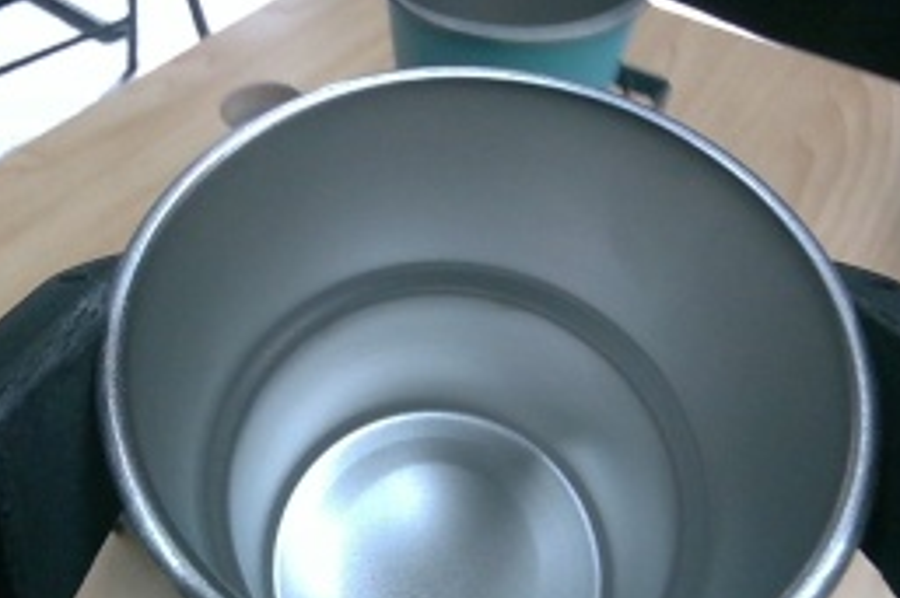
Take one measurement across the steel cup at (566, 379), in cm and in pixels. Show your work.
Physical size ≈ 7.8 cm
Edges: (103, 379), (870, 379)
Size in the image = 870 - 103 = 767 px
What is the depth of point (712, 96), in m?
0.450
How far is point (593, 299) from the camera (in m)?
0.116
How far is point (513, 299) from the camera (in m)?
0.123
